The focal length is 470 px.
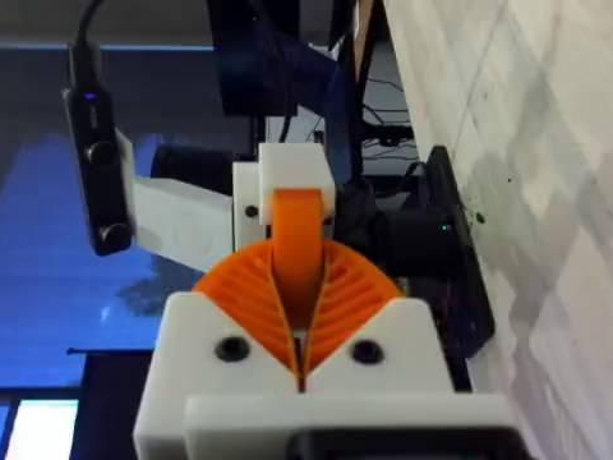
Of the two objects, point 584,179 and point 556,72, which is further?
point 556,72

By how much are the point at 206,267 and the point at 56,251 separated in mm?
2705

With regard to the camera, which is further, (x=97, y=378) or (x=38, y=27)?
(x=38, y=27)

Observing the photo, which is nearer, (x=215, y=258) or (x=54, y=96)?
(x=215, y=258)

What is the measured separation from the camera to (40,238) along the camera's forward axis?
2.669 m

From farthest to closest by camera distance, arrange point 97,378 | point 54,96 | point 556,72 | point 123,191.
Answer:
1. point 54,96
2. point 97,378
3. point 123,191
4. point 556,72

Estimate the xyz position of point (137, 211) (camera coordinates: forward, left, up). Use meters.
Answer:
(0.333, 0.122, 0.013)

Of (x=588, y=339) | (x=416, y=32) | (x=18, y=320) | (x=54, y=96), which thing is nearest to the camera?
(x=588, y=339)

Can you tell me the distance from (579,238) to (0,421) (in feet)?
9.155

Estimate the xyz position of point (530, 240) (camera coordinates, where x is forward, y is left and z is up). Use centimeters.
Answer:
(32.1, -15.1, -0.7)

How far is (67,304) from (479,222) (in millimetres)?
2613

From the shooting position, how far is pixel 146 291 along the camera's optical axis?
2595 mm

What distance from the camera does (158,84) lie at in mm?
3390

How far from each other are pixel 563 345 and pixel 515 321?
56 mm

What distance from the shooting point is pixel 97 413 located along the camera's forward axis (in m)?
2.045

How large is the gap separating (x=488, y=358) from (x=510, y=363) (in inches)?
1.40

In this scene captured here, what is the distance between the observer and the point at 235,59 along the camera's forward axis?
63.50 inches

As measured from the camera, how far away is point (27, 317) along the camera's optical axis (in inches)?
97.56

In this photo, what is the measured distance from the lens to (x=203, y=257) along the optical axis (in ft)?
1.037

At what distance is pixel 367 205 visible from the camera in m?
0.351

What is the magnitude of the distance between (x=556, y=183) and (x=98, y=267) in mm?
2704

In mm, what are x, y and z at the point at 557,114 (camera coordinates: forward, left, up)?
(293, -155, 72)

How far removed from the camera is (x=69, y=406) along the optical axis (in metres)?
2.338
